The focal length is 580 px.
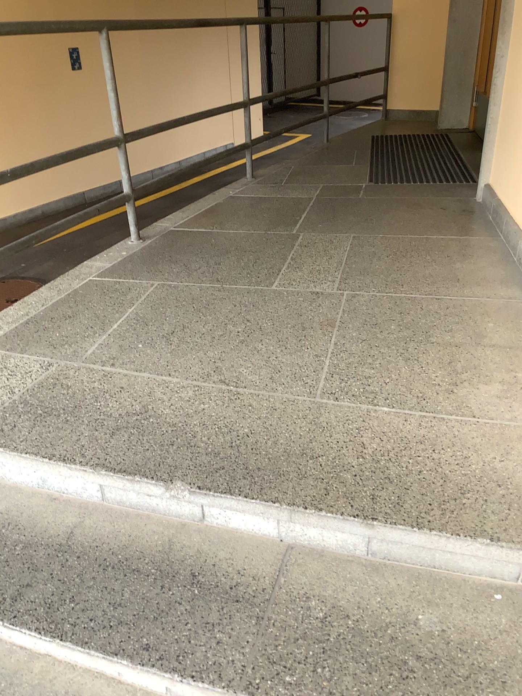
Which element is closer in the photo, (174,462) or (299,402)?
(174,462)

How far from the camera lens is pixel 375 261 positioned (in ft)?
8.00

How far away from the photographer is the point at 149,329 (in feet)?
6.45

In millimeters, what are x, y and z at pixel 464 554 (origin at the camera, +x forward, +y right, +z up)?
(1172, 417, -436)

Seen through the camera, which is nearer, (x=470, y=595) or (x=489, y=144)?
(x=470, y=595)

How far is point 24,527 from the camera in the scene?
1.39m

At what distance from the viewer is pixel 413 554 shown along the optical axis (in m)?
1.22

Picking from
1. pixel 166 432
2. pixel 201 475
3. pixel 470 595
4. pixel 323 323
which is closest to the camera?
pixel 470 595

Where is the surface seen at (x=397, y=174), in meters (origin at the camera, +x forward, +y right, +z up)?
(3.78, 0.90, 1.09)

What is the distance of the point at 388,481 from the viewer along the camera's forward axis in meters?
1.26

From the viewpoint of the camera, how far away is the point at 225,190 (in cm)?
351

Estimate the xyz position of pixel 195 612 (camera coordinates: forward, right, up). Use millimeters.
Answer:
(1163, -129, -548)

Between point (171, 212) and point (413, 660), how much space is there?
2.58 metres

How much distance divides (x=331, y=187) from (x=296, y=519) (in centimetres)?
267

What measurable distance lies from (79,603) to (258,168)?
3282mm

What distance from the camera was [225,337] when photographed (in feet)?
6.21

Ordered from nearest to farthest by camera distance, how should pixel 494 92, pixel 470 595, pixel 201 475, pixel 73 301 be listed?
pixel 470 595
pixel 201 475
pixel 73 301
pixel 494 92

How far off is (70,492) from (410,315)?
1210 mm

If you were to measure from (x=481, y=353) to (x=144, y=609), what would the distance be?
1165 millimetres

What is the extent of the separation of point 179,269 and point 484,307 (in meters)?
1.22

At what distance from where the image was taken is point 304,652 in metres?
1.08

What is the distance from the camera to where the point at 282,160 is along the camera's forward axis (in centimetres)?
425

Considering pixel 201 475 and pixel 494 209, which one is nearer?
pixel 201 475
